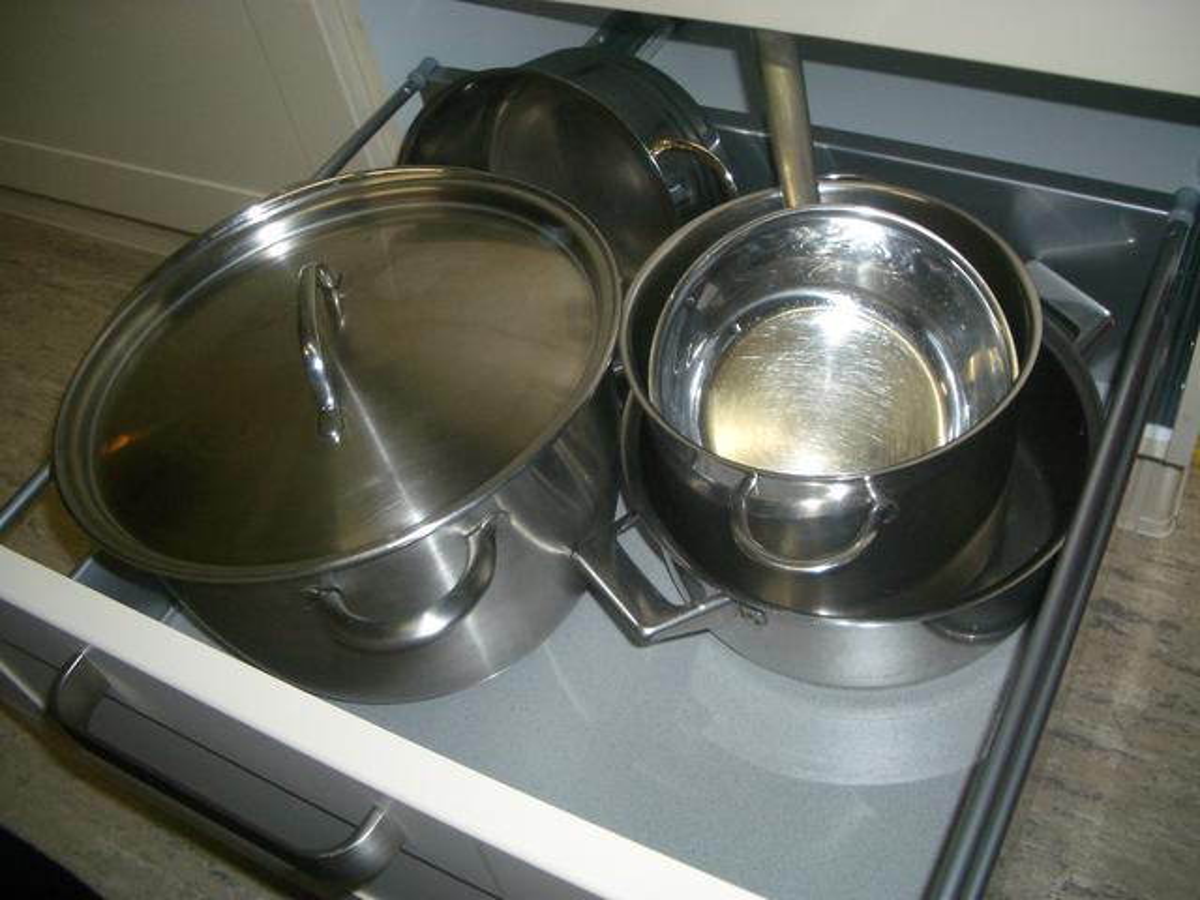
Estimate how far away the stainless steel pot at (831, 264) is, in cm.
75.5
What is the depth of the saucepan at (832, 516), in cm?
75.5
